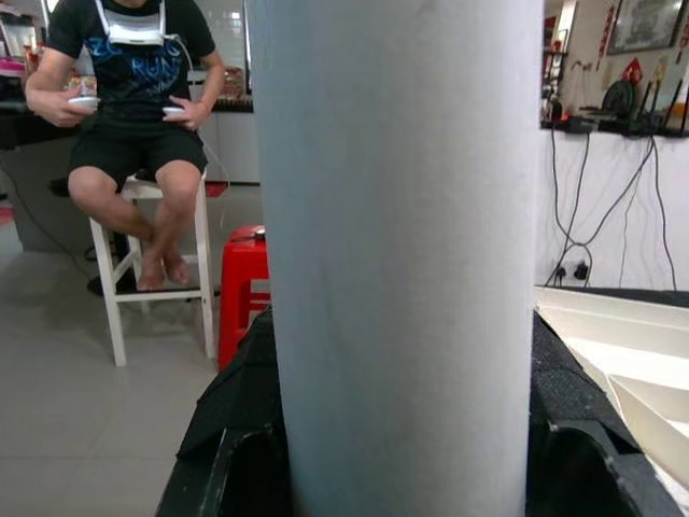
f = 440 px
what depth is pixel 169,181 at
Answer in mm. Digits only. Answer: 1263
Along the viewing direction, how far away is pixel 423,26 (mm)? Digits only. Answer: 50
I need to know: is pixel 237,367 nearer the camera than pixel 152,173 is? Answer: yes
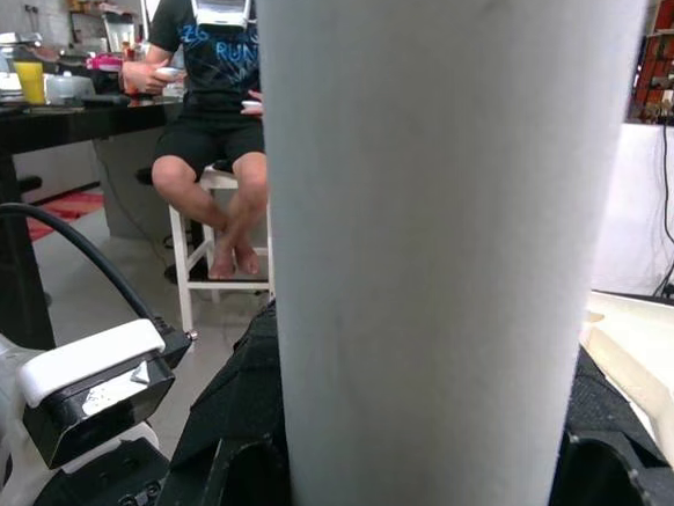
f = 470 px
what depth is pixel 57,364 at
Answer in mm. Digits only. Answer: 141
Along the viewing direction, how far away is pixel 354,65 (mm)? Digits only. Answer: 45
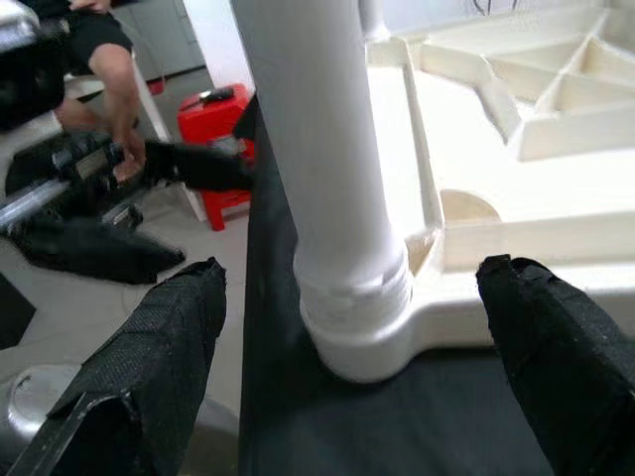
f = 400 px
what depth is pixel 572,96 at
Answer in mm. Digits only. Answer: 298
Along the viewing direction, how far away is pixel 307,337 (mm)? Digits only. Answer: 197
